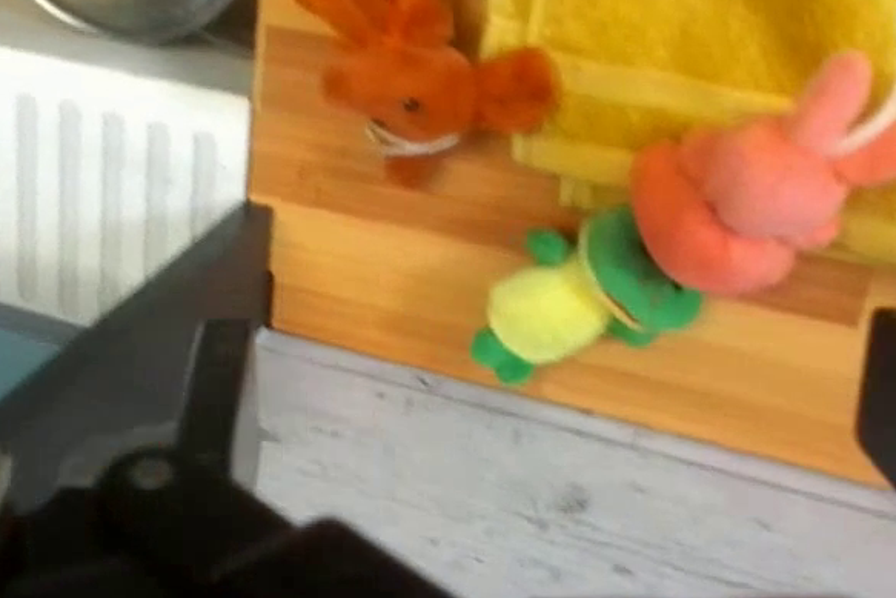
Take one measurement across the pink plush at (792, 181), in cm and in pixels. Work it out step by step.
Actual span ≈ 4.0 cm
Edge pixels: (762, 119), (824, 245)
Span in the image = √((824 − 762)² + (245 − 119)²) = 140 px
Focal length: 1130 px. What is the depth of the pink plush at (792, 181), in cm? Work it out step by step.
Depth = focal length × actual span ÷ span in the image = 1130 × 4.0 ÷ 140 = 32.3 cm
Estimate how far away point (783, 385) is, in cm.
35.9
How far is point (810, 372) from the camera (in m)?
0.355
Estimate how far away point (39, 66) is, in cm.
42.2
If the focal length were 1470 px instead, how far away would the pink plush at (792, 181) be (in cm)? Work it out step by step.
Depth = focal length × actual span ÷ span in the image = 1470 × 4.0 ÷ 140 = 42.0 cm
